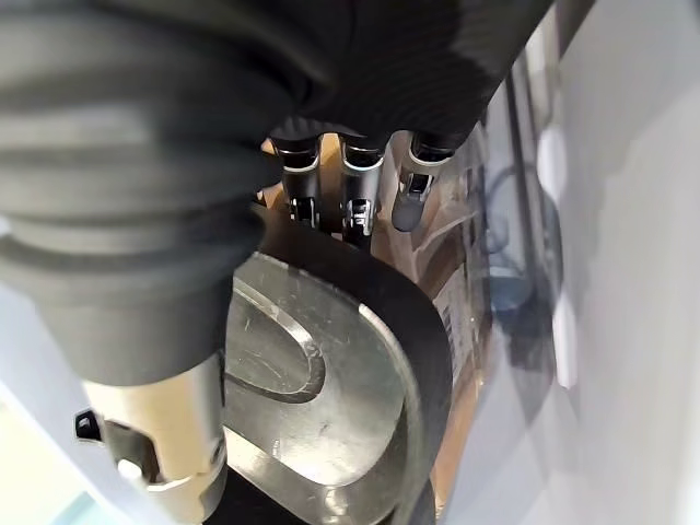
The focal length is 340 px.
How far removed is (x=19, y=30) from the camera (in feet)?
0.126

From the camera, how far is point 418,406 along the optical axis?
0.352 ft

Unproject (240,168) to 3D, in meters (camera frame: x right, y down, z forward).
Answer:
(-0.015, -0.018, 0.056)

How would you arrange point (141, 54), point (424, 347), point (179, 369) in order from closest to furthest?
point (141, 54) → point (179, 369) → point (424, 347)

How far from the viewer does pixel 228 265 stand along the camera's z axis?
2.48 inches

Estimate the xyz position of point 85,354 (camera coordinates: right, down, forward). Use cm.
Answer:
(-4.4, 1.4, 6.2)

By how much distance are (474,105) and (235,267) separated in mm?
66

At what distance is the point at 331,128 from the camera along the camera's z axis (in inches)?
3.56

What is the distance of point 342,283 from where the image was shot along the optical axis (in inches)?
4.44

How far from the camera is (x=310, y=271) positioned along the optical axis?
0.113 metres

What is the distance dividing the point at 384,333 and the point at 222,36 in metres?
0.082

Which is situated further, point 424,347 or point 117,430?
point 424,347

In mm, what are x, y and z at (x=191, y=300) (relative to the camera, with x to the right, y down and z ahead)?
(-25, 4, 62)

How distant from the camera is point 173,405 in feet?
0.239

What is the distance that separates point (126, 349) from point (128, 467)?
3.4 centimetres

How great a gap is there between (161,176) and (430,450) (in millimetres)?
118

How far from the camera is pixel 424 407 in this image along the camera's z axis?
0.109 metres

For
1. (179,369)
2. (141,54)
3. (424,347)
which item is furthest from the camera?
(424,347)

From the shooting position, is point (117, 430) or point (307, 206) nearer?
point (117, 430)

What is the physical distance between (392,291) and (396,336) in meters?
0.019

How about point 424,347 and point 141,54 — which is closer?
point 141,54

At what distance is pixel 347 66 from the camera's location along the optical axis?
0.063 m

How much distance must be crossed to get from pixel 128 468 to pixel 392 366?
83 millimetres
